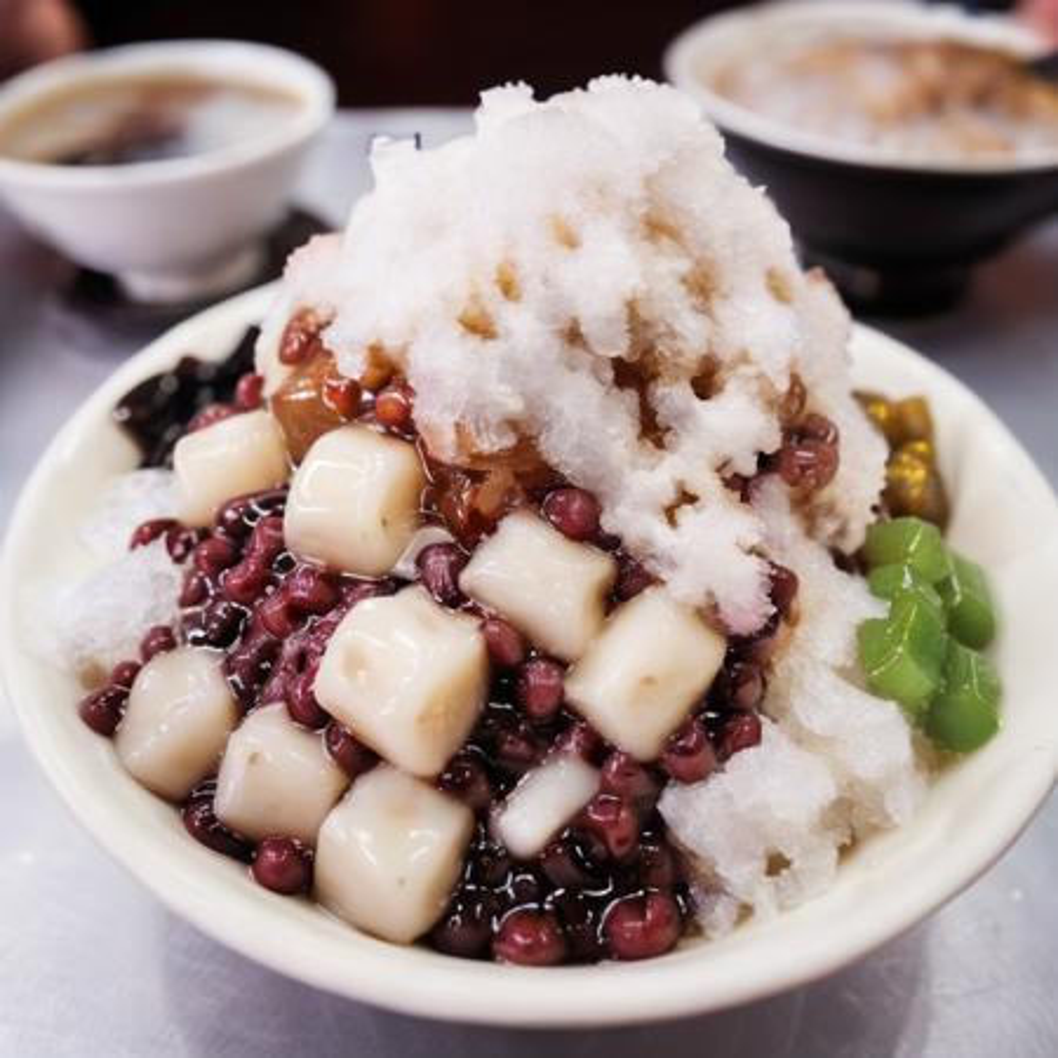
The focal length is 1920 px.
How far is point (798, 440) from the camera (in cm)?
31.8
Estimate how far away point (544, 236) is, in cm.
30.0
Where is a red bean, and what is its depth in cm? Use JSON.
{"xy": [530, 939], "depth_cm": 27.9}
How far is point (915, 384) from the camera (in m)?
0.373
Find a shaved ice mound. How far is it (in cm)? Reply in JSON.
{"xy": [598, 323], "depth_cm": 29.9}
